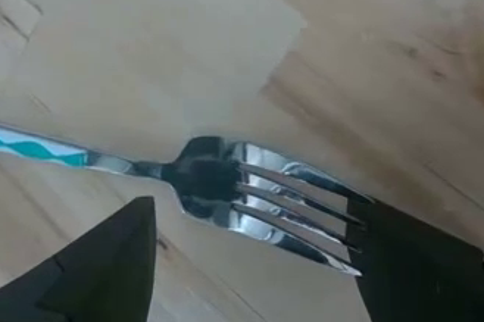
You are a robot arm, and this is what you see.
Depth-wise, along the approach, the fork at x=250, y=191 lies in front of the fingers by 0.010 m.
